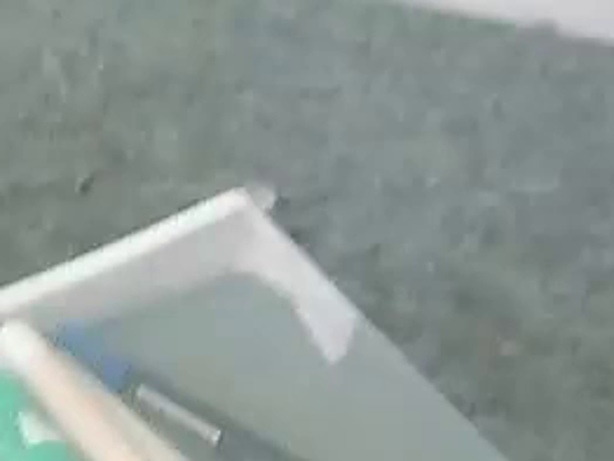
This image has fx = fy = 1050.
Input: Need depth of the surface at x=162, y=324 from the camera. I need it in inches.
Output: 12.5 inches
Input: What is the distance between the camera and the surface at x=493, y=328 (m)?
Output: 0.326 metres
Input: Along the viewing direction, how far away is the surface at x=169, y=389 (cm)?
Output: 29.8 centimetres
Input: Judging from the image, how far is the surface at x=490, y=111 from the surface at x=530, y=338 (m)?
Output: 0.119 metres
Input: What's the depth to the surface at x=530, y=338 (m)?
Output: 0.324 metres
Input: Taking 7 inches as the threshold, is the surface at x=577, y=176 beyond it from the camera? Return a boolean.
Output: true
